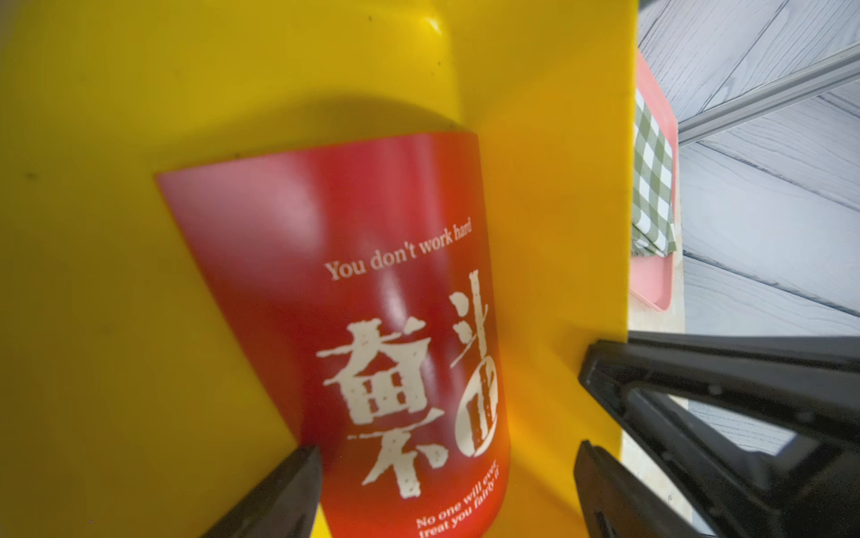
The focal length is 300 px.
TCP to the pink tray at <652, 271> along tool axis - 30.4 centimeters
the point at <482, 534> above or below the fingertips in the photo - Below
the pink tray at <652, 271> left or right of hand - Right
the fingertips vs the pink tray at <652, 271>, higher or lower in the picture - Lower
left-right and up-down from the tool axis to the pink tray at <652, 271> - 28.4 centimeters to the right / 8.0 centimeters down
